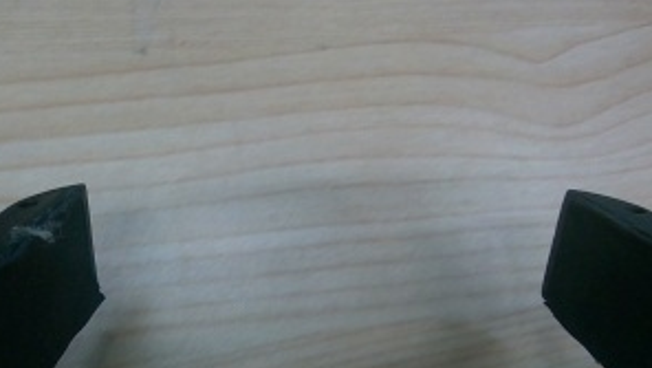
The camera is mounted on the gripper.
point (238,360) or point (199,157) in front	point (238,360)
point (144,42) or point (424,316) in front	point (424,316)
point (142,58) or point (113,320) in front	point (113,320)
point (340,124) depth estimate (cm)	13.0
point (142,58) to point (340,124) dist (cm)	6.0
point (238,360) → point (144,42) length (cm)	9.5
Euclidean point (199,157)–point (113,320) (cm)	4.4
